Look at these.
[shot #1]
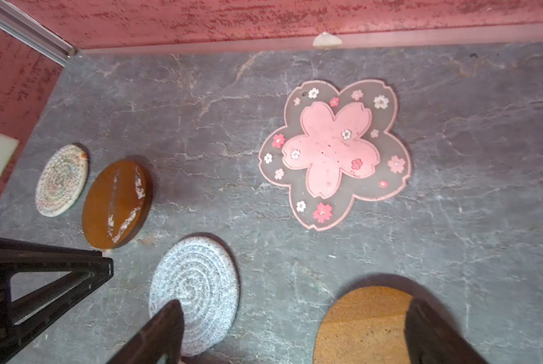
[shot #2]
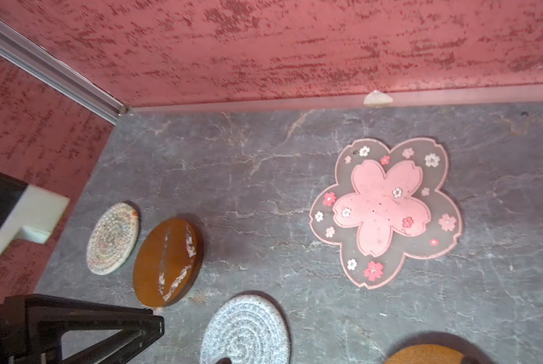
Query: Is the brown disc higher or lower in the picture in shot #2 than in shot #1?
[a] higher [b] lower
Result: [b] lower
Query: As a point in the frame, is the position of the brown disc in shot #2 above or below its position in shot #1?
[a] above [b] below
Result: [b] below
